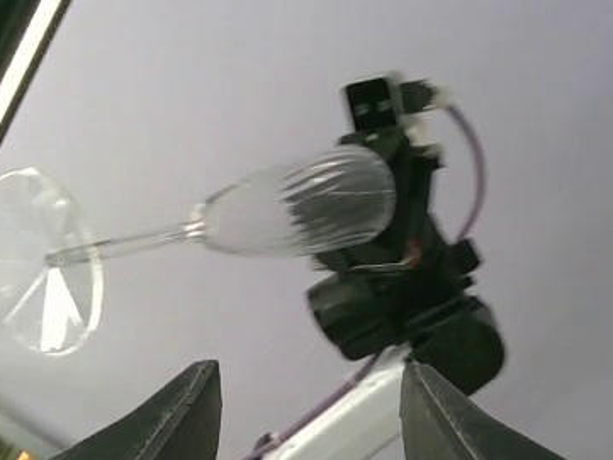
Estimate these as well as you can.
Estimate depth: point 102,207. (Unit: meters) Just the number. 0.884
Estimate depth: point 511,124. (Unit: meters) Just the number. 0.805
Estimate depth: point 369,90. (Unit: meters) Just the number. 0.495
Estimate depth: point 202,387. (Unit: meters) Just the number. 0.123
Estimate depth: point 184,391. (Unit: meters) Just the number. 0.119
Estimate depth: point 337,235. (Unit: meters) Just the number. 0.340
